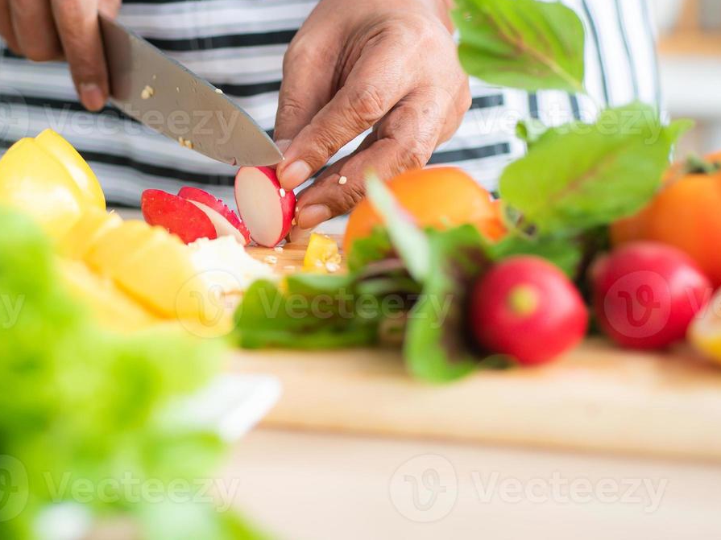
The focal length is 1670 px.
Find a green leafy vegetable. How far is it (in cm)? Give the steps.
Pixel: (590, 171)
Edges: (508, 204), (688, 125)
Apparent size = √((688 − 508)² + (204 − 125)²) = 197 px
Physical size ≈ 6.4 cm
Depth = focal length × physical size / apparent size = 1670 × 6.4 / 197 = 54.3 cm
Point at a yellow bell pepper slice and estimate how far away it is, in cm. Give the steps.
Pixel: (159, 274)
Edges: (99, 237), (230, 317)
Apparent size = √((230 − 99)² + (317 − 237)²) = 153 px
Physical size ≈ 5.2 cm
Depth = focal length × physical size / apparent size = 1670 × 5.2 / 153 = 56.8 cm
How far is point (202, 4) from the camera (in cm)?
88.5
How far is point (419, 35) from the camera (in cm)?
73.2
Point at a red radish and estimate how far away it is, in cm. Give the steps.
Pixel: (648, 294)
Edges: (593, 296), (710, 291)
Apparent size = √((710 − 593)² + (296 − 291)²) = 117 px
Physical size ≈ 3.7 cm
Depth = focal length × physical size / apparent size = 1670 × 3.7 / 117 = 52.8 cm
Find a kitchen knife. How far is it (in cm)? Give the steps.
Pixel: (180, 100)
Edges: (100, 35), (275, 162)
Apparent size = √((275 − 100)² + (162 − 35)²) = 216 px
Physical size ≈ 10.0 cm
Depth = focal length × physical size / apparent size = 1670 × 10.0 / 216 = 77.3 cm
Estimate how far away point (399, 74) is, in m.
0.72
